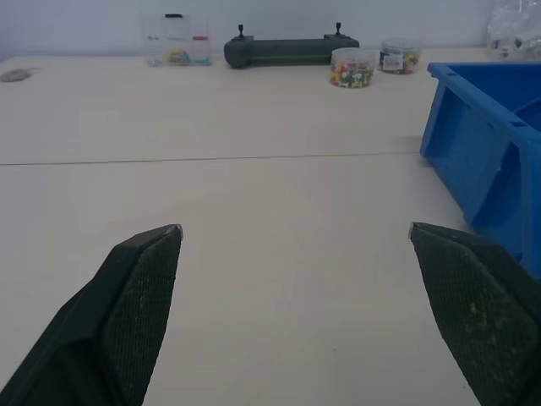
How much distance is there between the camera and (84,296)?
0.205 ft

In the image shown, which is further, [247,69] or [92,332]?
[247,69]

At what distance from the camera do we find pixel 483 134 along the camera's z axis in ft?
0.69

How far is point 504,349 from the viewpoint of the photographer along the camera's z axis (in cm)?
6.2

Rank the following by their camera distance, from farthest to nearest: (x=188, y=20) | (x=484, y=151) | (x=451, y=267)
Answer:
(x=188, y=20), (x=484, y=151), (x=451, y=267)

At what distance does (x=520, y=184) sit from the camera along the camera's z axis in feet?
0.59

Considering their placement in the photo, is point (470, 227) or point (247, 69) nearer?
point (470, 227)

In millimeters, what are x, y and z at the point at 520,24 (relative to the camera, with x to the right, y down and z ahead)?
(420, -304, 555)

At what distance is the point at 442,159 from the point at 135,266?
26.6 cm

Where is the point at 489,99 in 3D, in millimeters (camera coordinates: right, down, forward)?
(138, -67, 208)

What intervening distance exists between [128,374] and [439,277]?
0.07 m

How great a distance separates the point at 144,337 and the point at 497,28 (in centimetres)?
74.5

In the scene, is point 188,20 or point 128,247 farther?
point 188,20

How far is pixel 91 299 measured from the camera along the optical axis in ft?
0.20

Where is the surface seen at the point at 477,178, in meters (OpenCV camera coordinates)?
(0.137, -0.017, 0.219)

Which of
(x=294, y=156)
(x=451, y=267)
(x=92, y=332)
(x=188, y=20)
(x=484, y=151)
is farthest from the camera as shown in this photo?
(x=188, y=20)

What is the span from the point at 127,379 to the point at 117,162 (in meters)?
0.27

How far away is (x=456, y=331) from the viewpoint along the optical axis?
7.8 centimetres

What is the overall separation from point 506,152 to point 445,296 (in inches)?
5.49

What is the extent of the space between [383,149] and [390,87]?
0.19m

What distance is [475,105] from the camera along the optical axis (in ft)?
0.69

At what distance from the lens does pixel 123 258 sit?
72 millimetres

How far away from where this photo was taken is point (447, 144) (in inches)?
10.21
